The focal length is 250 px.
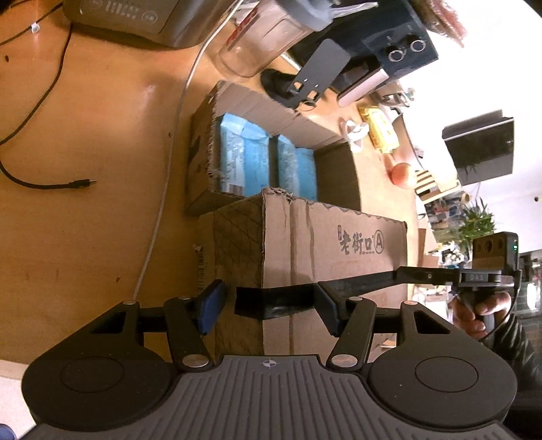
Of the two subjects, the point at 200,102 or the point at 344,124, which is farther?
the point at 344,124

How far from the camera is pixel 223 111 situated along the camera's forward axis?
27.7 centimetres

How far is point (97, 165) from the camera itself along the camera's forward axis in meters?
0.20

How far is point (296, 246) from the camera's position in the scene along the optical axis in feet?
0.46

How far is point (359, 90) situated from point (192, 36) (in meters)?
0.34

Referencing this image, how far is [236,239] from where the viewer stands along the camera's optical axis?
5.71 inches

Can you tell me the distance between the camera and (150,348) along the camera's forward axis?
204 millimetres

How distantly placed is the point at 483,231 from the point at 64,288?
2177 millimetres

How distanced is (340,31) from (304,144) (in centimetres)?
26.3

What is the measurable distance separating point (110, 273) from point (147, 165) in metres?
0.12

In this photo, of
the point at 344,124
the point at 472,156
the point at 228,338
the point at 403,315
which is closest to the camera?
the point at 403,315

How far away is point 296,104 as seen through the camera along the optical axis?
383 mm

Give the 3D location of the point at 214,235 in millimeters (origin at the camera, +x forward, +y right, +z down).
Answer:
(168, -36, 5)

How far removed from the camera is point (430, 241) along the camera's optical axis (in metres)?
0.83

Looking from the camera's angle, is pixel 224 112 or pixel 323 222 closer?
pixel 323 222

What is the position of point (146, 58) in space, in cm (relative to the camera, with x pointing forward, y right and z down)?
(24.3, -15.7, -22.0)

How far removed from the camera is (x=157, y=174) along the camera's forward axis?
24.2 cm

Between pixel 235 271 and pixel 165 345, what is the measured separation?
14.1 centimetres

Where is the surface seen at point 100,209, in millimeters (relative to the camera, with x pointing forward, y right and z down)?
(199, -157, -17)

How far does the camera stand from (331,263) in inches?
6.20

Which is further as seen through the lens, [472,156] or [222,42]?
[472,156]

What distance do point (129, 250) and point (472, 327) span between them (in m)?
0.41

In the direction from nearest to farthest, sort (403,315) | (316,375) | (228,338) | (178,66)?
(316,375) < (403,315) < (228,338) < (178,66)
